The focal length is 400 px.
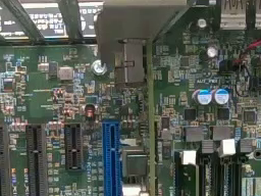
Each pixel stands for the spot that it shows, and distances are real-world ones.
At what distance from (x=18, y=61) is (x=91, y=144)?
74 millimetres

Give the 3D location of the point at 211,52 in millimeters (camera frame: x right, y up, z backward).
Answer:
(56, 30, -289)

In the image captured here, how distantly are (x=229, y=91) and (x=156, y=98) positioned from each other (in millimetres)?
52

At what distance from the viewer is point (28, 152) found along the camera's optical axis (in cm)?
27.2

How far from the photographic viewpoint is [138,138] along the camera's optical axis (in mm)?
281

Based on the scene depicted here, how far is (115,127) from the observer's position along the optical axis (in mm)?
276

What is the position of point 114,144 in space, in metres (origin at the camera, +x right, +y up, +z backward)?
(-0.011, -0.032, -0.276)

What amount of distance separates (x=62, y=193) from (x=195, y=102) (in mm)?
113

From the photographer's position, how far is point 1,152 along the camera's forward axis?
268 mm

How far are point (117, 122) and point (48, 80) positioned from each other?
5.6 cm

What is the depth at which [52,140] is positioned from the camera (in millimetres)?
275

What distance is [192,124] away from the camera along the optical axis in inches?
11.20

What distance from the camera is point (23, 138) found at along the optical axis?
0.27 metres

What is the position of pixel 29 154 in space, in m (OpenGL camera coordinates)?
(-0.070, -0.039, -0.273)

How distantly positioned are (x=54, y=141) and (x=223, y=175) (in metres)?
0.12

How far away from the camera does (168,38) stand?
28.8cm

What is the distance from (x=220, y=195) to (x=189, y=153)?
39mm

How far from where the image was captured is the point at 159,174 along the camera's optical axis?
0.28 meters
